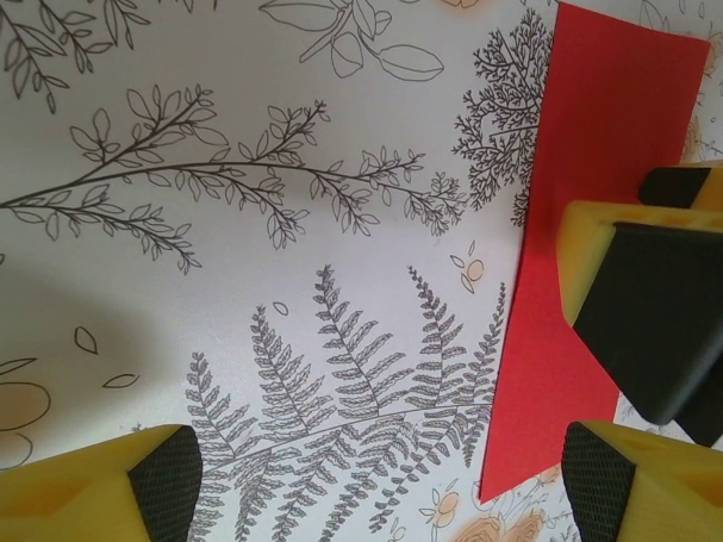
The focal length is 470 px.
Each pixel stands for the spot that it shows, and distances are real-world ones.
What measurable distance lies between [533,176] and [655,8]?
7.9cm

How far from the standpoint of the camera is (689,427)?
12.4cm

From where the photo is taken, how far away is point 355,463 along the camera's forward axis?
0.15 meters

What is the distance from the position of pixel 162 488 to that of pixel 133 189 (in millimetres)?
56

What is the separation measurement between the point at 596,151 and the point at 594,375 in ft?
0.36

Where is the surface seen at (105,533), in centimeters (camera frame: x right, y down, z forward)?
(-3.6, 3.6, 6.4)

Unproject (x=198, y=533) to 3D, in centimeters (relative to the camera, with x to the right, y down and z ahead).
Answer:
(-4.4, 7.1, 12.5)

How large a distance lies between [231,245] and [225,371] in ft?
0.10

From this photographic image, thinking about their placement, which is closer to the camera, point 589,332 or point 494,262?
point 589,332

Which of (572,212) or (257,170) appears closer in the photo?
(257,170)

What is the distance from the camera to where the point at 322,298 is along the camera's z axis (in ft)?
0.41

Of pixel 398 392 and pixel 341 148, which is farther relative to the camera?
pixel 398 392

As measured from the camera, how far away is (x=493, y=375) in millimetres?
176

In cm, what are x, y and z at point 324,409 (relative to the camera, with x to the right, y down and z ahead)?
(-1.1, 4.1, 13.6)

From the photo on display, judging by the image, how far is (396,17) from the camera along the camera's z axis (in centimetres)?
11.1

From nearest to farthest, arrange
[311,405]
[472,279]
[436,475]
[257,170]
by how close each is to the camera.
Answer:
[257,170], [311,405], [472,279], [436,475]

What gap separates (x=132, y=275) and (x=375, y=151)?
64mm

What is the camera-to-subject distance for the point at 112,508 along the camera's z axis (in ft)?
0.22

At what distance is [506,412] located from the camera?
189mm

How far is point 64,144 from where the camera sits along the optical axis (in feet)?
0.28

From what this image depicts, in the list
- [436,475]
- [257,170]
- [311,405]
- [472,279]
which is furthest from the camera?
[436,475]

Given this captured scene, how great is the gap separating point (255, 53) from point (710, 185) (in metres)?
0.17

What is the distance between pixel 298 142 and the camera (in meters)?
0.11
